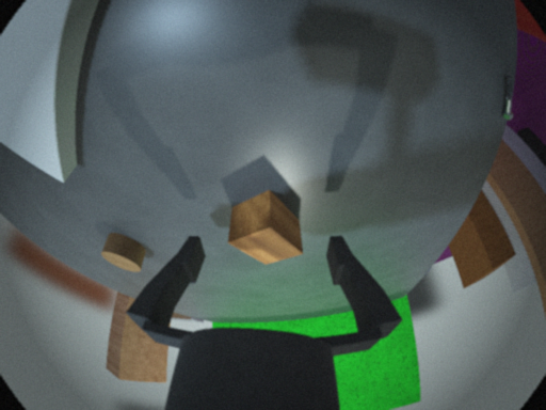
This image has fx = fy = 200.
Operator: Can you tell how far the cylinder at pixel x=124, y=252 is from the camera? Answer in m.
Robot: 0.18 m
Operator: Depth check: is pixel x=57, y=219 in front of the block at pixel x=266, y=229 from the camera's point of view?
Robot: no
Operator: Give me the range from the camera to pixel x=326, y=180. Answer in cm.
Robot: 13 cm
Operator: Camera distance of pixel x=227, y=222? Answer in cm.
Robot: 17 cm
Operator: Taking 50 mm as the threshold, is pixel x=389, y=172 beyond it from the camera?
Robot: yes
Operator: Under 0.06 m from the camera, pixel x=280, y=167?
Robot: no
